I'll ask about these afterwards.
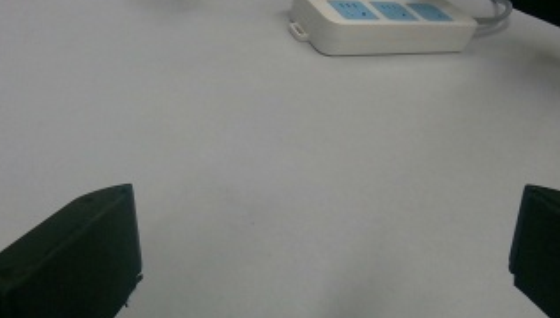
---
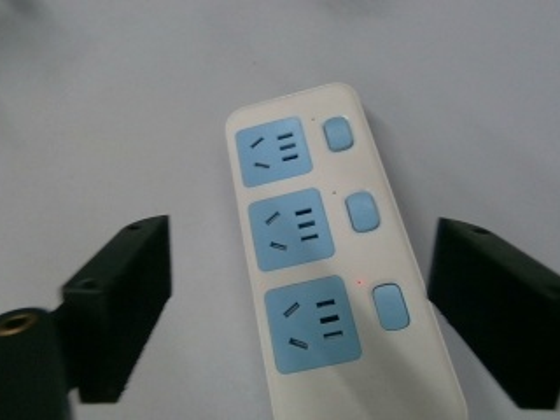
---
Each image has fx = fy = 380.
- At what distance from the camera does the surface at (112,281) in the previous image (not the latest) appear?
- 78 mm
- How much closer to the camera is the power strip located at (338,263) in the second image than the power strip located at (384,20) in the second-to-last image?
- 146 mm
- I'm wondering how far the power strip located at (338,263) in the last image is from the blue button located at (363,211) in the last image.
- 26 mm
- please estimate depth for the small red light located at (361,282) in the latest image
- 158 mm
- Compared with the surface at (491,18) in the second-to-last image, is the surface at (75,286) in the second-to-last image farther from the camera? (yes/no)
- No
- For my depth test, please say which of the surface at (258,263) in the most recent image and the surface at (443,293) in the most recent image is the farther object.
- The surface at (258,263) in the most recent image
